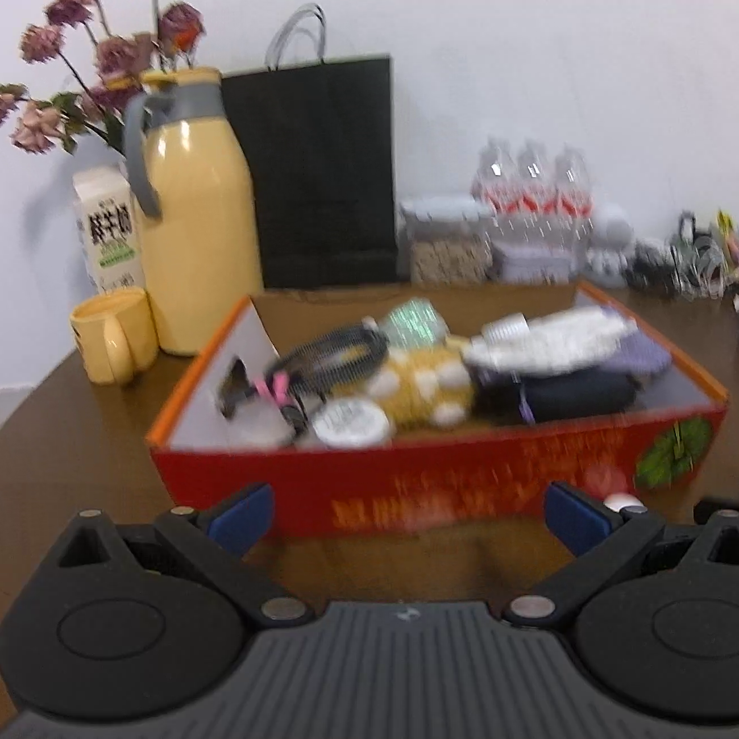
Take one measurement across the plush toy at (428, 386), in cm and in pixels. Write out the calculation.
True size ≈ 8.1 cm
Endpoints: (354, 387), (473, 386)
Size in the image = √((473 - 354)² + (387 - 386)²) = 119 px
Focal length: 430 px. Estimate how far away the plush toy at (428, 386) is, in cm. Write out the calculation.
Depth = focal length · true size / size in the image = 430 · 8.1 / 119 = 29.3 cm
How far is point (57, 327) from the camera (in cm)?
61.9
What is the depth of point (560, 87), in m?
0.538
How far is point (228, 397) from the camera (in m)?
0.253
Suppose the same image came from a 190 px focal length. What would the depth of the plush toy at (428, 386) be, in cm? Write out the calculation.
Depth = focal length · true size / size in the image = 190 · 8.1 / 119 = 12.9 cm
